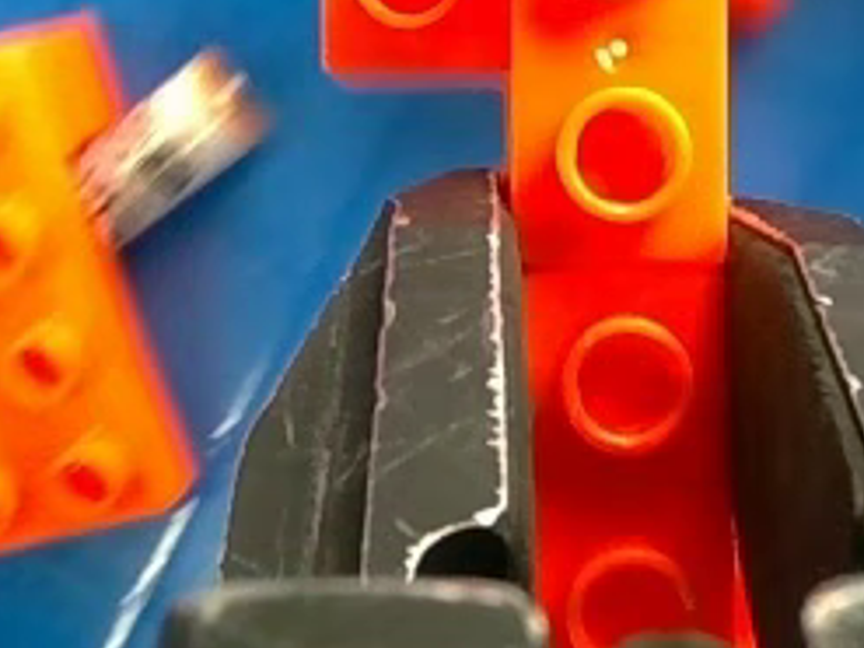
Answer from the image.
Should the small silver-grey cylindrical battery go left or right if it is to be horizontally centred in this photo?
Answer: right
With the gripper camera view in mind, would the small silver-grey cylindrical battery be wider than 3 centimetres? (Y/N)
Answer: N
